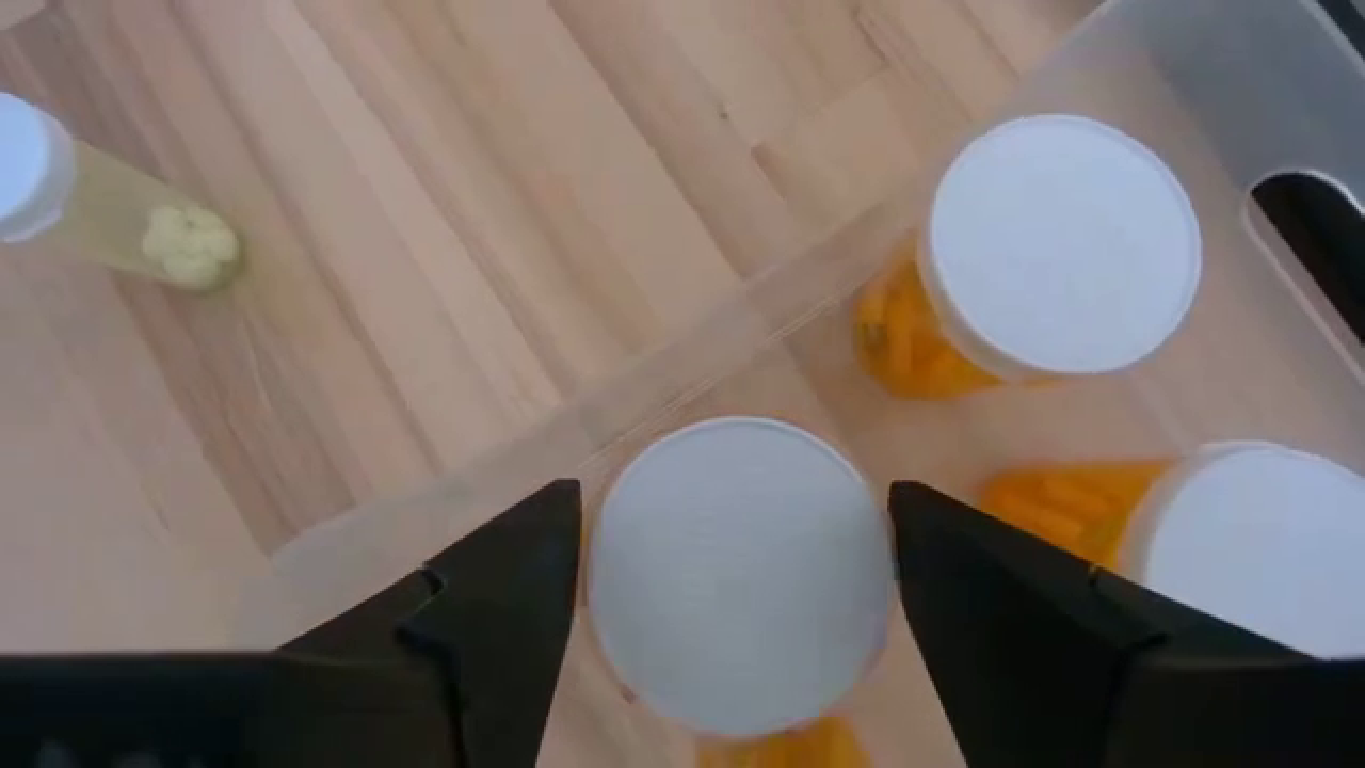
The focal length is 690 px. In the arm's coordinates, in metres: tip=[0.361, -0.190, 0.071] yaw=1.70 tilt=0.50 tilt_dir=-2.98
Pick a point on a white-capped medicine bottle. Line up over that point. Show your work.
White-capped medicine bottle: pixel (739, 560)
Going straight down, the gripper lands at: (745, 508)
Offset right in the image ≈ -0.001 m
Offset up in the image ≈ -0.008 m
Image right, in the arm's axes = (cos(yaw), sin(yaw)) = (cos(1.70), sin(1.70)) = (-0.129, 0.992)
Image up, in the arm's axes = (-sin(yaw), cos(yaw)) = (-0.992, -0.129)
Move = offset right * image right + offset up * image up = -0.001 * (-0.129, 0.992) + (-0.008) * (-0.992, -0.129) = (0.008, 0.000) m
Goal = tip + move = (0.361, -0.190) + (0.008, 0.000) = (0.369, -0.190) m
Length of the move = sqrt(0.008^2 + 0.000^2) = 0.008 m
Lined up before the move (within 0.02 m)? 0.008 < 0.02, so yes
